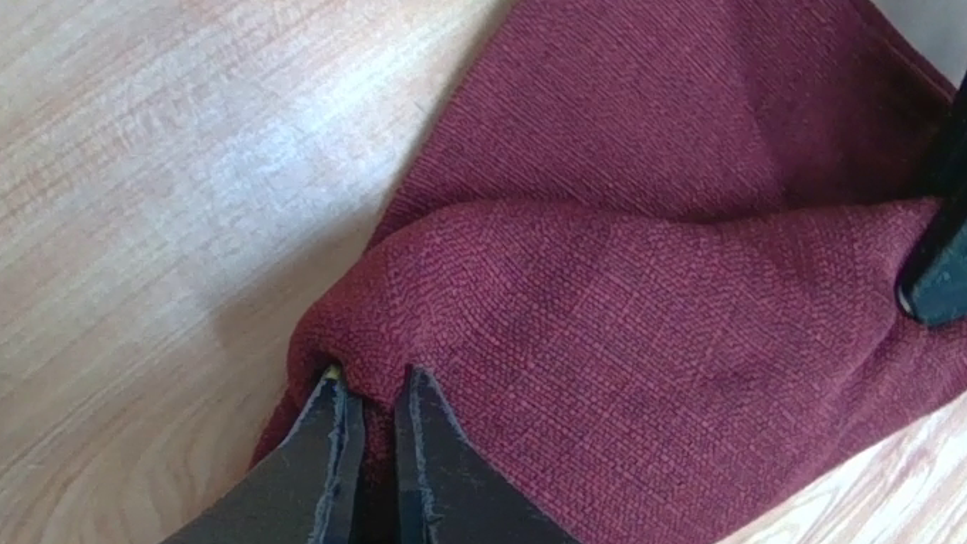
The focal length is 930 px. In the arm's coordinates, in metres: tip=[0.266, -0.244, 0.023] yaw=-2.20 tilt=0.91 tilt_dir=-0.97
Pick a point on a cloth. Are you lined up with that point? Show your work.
Cloth: at (645, 236)
Where the gripper would land, going straight down: (343, 379)
Error right in the picture ≈ 0.052 m
Error up in the picture ≈ 0.025 m
Picture right, in the arm's axes = (cos(yaw), sin(yaw)) = (cos(-2.20), sin(-2.20)) = (-0.589, -0.808)
Picture up, in the arm's axes = (-sin(yaw), cos(yaw)) = (0.808, -0.589)
Move = error right * picture right + error up * picture up = 0.052 * (-0.589, -0.808) + 0.025 * (0.808, -0.589) = (-0.010, -0.057) m
Target = tip + move = (0.266, -0.244) + (-0.010, -0.057) = (0.256, -0.301) m
Length of the move = sqrt((-0.010)^2 + (-0.057)^2) = 0.058 m
Lined up (within 0.02 m)? 0.058 >= 0.02, so no
